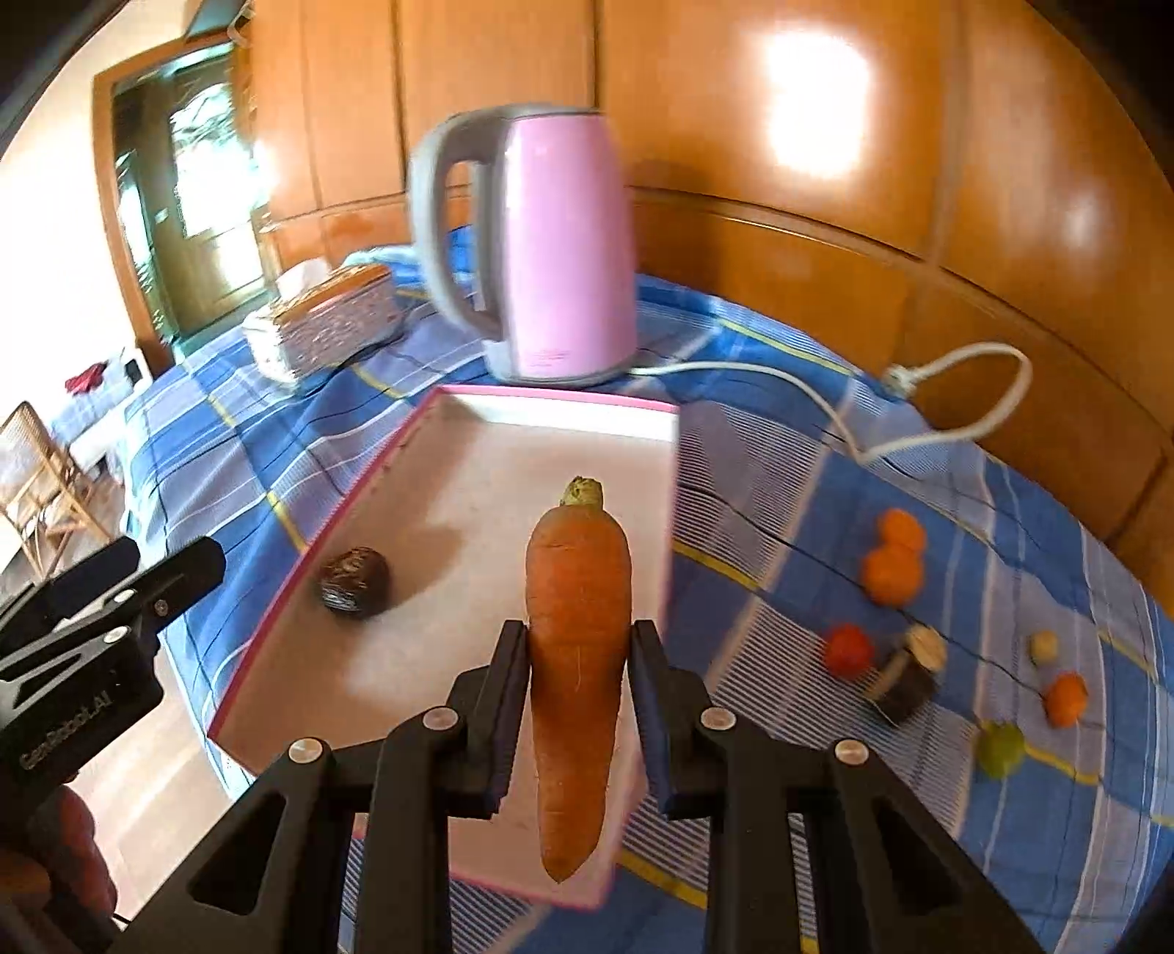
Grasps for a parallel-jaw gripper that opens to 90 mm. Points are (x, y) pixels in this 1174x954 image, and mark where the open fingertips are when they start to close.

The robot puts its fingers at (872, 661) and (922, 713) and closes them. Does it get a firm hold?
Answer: Yes

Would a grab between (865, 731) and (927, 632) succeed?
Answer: Yes

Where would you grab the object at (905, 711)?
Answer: [[890, 625], [914, 746]]

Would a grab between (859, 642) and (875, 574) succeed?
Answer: No

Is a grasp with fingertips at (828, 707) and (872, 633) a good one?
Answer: Yes

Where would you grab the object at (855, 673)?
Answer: [[806, 683], [872, 638]]

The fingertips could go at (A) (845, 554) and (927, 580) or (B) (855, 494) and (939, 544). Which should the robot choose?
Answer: A

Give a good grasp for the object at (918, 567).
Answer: [[858, 542], [926, 580]]

